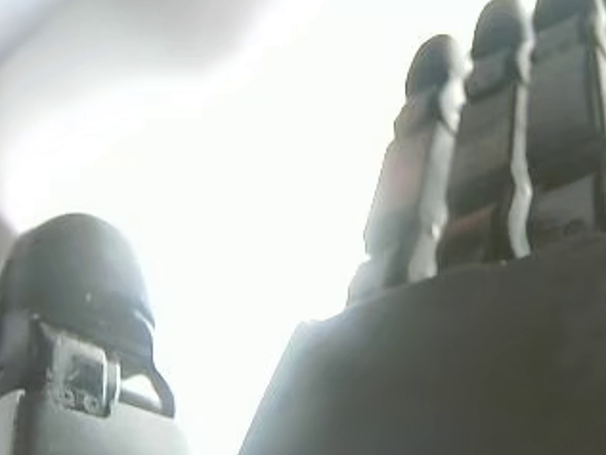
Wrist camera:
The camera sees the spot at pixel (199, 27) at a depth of 37.0 centimeters.
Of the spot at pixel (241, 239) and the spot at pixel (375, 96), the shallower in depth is the spot at pixel (375, 96).
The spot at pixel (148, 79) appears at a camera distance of 40.0 centimeters.
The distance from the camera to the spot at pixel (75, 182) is 45.6 centimeters.
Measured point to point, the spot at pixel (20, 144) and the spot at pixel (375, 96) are 25.1 centimeters apart.
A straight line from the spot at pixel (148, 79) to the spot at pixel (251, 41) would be 7.5 centimeters long.
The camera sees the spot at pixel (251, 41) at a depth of 36.1 centimeters.
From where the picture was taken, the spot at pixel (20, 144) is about 46.0 centimeters away.
